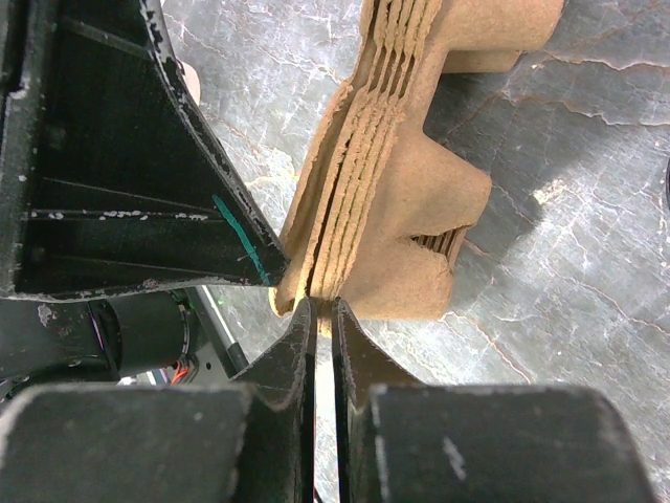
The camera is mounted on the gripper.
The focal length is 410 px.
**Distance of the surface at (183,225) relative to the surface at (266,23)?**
23.1cm or so.

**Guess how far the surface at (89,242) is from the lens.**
I'd say 10.6cm.

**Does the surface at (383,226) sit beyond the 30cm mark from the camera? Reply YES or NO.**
NO

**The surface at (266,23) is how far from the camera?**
The surface at (266,23) sits about 28.8cm away.

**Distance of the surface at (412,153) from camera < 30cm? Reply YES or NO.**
YES

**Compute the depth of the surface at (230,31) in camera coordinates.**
Estimated at 31.0cm.

